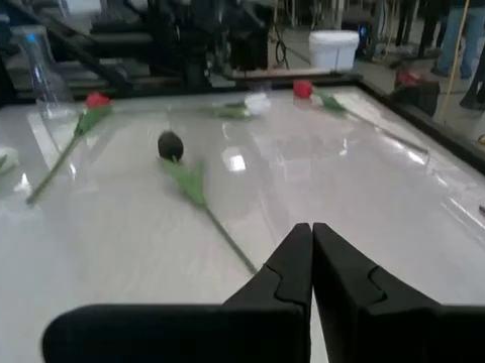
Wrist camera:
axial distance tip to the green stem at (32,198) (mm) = 236
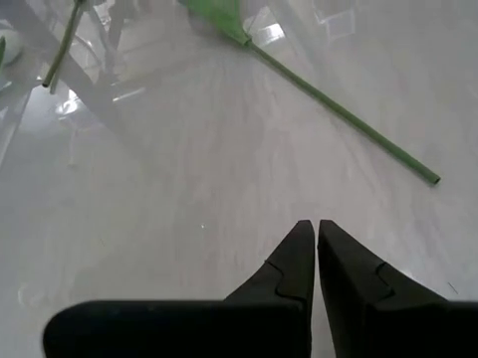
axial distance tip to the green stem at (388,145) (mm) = 73
